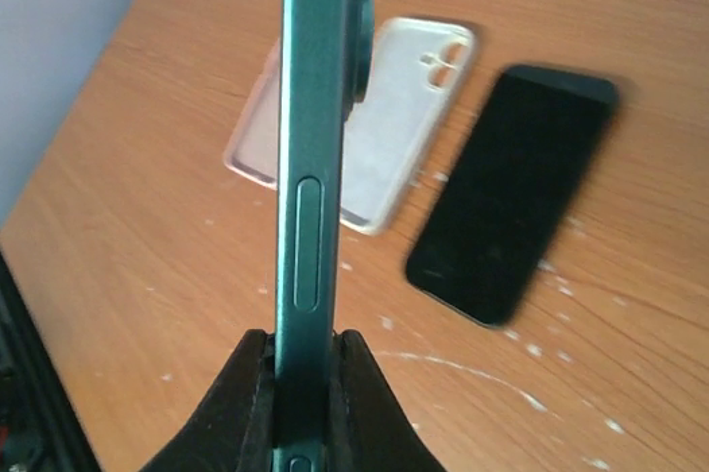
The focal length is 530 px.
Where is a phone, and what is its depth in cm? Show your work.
Location: (539, 127)
Opposite edges: (451, 305), (567, 72)
Size in pixels = sqrt((567 - 451)**2 + (305 - 72)**2) = 260 px
Physical size ~ 14.6 cm
Depth = focal length * physical size / size in pixels = 530 * 14.6 / 260 = 29.8 cm
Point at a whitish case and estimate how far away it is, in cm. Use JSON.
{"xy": [423, 57], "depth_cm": 36.7}
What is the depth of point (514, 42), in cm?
33.0
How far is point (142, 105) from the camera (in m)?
0.591
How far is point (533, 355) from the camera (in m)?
0.263
